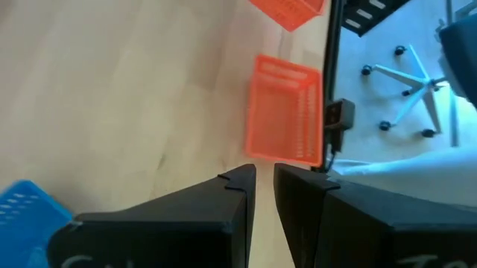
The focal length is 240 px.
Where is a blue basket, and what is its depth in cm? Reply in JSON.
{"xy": [33, 216], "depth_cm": 27.3}
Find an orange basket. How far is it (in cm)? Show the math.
Position in the image: (285, 100)
Endpoints: (249, 107), (322, 113)
Apparent span = √((322 − 249)² + (113 − 107)²) = 73 px
Real span ≈ 11.6 cm
Distance = focal length × real span / apparent span = 240 × 11.6 / 73 = 38.1 cm
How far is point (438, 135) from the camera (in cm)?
174.6
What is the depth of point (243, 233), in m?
0.065
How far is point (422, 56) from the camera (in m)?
1.883
